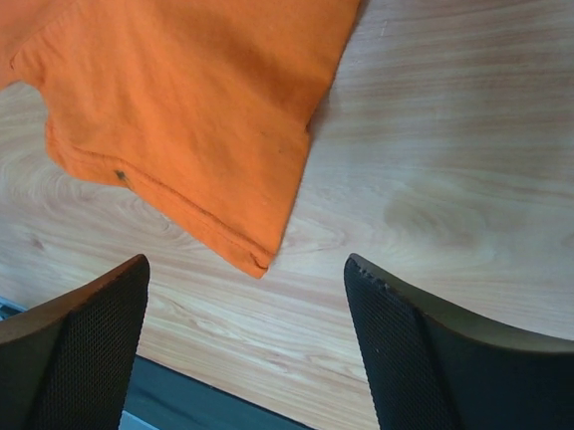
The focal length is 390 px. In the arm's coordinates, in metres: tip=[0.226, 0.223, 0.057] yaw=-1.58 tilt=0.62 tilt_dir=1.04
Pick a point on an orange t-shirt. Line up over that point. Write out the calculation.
Orange t-shirt: at (182, 87)
Where the gripper would land: (300, 213)
Offset right in the picture ≈ -0.063 m
Offset up in the picture ≈ 0.050 m
Picture right, in the arm's axes = (cos(yaw), sin(yaw)) = (cos(-1.58), sin(-1.58)) = (-0.009, -1.000)
Picture up, in the arm's axes = (-sin(yaw), cos(yaw)) = (1.000, -0.009)
Move = offset right × picture right + offset up × picture up = -0.063 × (-0.009, -1.000) + 0.050 × (1.000, -0.009) = (0.051, 0.063) m
Target = tip + move = (0.226, 0.223) + (0.051, 0.063) = (0.277, 0.286) m
Length of the move = √(0.051² + 0.063²) = 0.081 m
Lined up before moving (within 0.02 m)? 0.081 ≥ 0.02, so no
